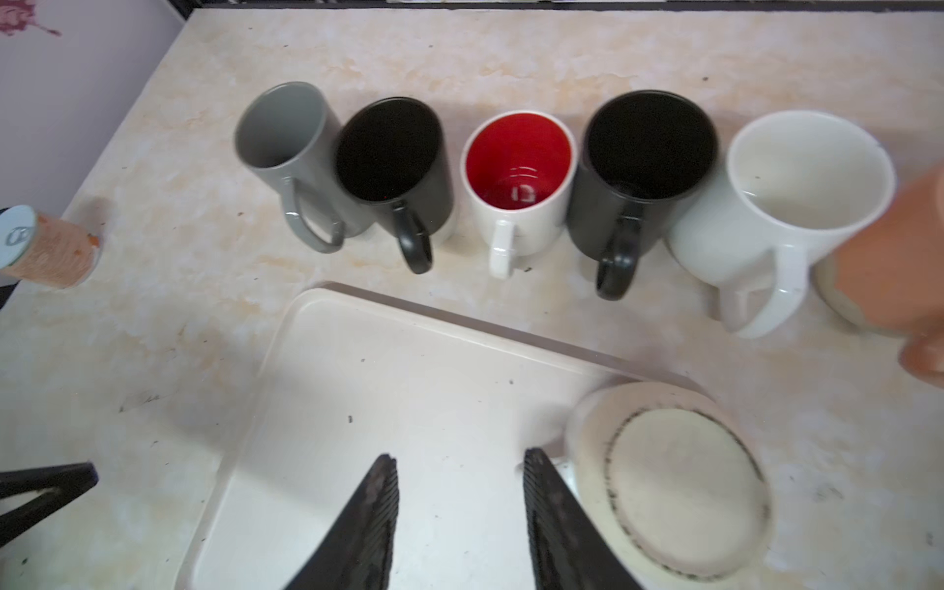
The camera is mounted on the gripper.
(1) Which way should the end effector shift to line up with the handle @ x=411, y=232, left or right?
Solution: left
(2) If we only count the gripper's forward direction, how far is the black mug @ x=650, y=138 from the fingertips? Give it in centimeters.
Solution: 19.5 cm
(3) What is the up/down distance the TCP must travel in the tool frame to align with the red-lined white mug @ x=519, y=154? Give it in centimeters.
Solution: up 5.0 cm
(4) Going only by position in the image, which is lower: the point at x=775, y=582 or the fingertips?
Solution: the point at x=775, y=582
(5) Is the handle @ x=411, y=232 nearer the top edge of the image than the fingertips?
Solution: yes
